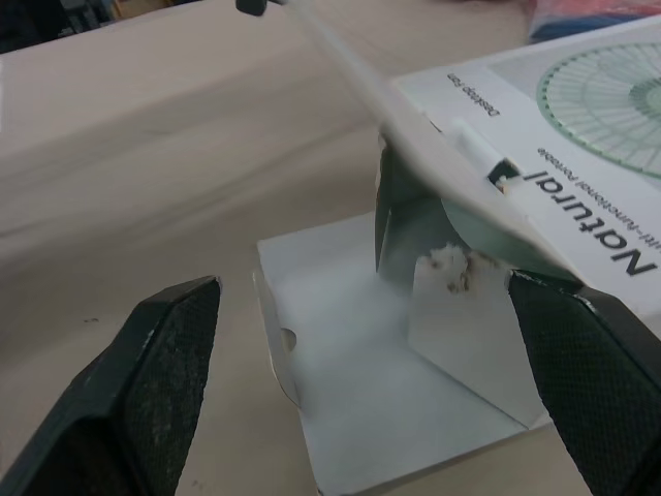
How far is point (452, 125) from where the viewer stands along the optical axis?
0.536 ft

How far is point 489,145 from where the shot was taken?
0.484ft

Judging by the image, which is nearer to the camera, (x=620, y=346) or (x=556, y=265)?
(x=620, y=346)

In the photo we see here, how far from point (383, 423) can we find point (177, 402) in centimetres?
11.2

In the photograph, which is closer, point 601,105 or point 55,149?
point 601,105

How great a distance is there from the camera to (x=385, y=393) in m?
0.17

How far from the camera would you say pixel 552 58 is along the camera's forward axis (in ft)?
0.62

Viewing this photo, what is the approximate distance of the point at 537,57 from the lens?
190 mm

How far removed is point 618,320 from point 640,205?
0.08m

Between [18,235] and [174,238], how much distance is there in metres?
0.12

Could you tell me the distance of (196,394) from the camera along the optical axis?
8.1 centimetres

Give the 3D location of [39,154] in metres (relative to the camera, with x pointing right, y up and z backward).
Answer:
(-0.246, 0.081, -0.338)

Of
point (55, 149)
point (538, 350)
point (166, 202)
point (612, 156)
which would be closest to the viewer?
point (538, 350)

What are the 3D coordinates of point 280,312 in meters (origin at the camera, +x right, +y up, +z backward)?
(-0.026, -0.032, -0.209)

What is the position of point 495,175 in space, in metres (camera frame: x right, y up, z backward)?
(0.056, 0.025, -0.137)

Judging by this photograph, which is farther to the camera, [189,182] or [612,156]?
[189,182]

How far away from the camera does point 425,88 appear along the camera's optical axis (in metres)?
0.19

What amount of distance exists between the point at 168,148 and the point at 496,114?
0.26m

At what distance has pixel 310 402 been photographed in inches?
6.79

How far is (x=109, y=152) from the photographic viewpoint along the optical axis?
33.0 cm

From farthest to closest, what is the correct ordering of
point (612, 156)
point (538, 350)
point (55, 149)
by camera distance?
point (55, 149) > point (612, 156) > point (538, 350)

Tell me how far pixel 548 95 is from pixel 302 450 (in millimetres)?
177
